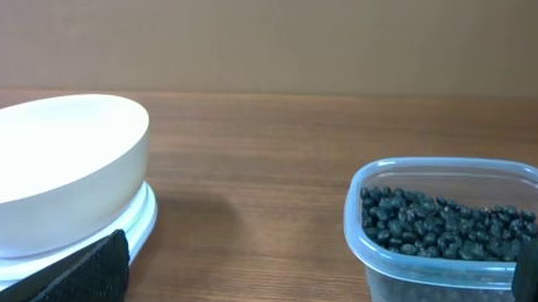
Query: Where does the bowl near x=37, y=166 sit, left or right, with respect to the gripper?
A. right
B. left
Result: B
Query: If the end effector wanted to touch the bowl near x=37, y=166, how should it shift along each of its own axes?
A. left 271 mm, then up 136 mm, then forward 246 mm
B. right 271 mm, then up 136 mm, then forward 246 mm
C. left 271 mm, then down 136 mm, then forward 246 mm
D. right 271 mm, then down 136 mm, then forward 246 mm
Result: C
